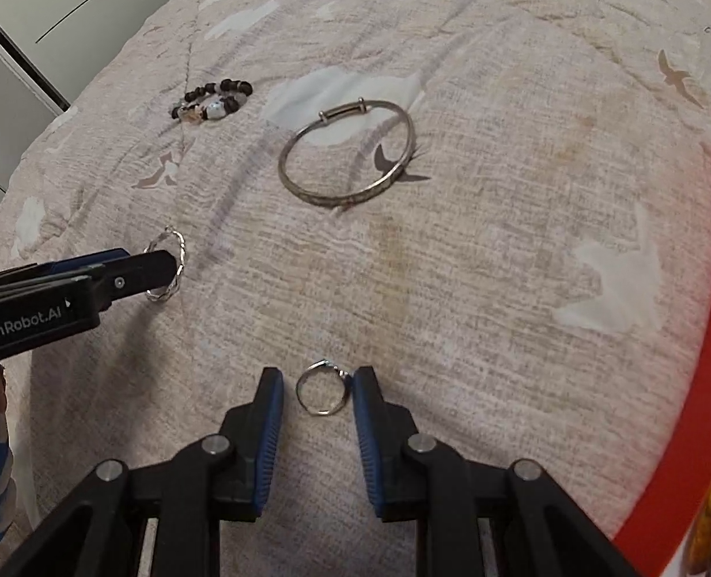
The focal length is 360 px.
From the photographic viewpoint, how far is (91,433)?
14.2 centimetres

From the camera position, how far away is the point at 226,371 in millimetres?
130

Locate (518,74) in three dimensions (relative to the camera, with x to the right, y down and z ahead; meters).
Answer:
(0.092, -0.115, 0.153)

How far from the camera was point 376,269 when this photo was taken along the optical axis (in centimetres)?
13.0

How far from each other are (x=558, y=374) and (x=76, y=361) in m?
0.244

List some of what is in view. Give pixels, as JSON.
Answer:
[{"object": "silver bangle", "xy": [349, 153]}, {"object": "hoop", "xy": [181, 251]}, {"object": "small silver ring", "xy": [322, 388]}, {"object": "dark beaded bracelet", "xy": [213, 98]}]

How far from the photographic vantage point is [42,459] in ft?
0.464

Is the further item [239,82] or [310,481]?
[239,82]

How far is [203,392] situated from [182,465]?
0.068 m

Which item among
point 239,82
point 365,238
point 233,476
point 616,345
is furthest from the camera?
point 239,82

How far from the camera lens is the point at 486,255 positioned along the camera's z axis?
120mm

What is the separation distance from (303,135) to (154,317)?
12.1 centimetres

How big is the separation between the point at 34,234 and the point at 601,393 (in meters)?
0.427

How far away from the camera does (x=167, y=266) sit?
0.502ft

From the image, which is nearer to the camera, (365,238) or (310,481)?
(310,481)

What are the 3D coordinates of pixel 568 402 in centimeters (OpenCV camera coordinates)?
(6.8, 3.5, 9.2)

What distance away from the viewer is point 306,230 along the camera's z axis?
0.480ft

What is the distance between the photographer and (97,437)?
0.461 ft
